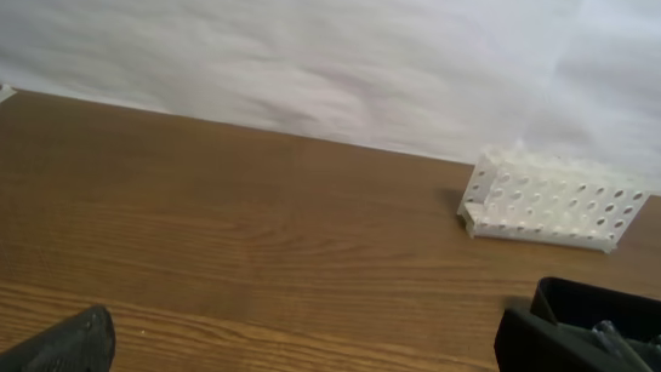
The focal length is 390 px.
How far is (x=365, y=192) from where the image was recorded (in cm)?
51.9

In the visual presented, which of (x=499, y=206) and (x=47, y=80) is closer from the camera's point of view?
(x=499, y=206)

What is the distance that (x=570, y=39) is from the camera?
1.837ft

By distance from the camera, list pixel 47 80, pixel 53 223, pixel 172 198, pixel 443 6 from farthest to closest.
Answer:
pixel 47 80, pixel 443 6, pixel 172 198, pixel 53 223

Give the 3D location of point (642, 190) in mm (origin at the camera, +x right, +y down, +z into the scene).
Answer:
(344, 5, 458)

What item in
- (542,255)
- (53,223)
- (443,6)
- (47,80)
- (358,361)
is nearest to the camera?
(358,361)

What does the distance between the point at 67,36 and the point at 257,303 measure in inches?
21.11

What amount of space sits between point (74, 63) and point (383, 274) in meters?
0.574

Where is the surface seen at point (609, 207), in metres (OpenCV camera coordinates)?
(0.318, 0.025, 0.471)

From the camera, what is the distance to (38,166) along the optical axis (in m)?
0.434

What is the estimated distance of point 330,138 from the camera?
2.107 feet

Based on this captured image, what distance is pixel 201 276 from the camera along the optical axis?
337 millimetres

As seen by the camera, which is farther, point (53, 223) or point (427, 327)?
point (53, 223)

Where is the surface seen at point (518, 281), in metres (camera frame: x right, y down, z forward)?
(0.190, 0.097, 0.412)

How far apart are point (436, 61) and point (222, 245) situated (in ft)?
1.320

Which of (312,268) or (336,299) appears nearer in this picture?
(336,299)

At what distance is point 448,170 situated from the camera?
2.032ft

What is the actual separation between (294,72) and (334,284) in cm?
35.1

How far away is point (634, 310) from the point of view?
1.160ft

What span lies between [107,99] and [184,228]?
1.204 ft

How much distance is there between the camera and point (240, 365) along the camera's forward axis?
0.272m

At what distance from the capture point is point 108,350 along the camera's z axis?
0.305 feet

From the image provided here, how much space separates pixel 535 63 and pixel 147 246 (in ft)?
1.842
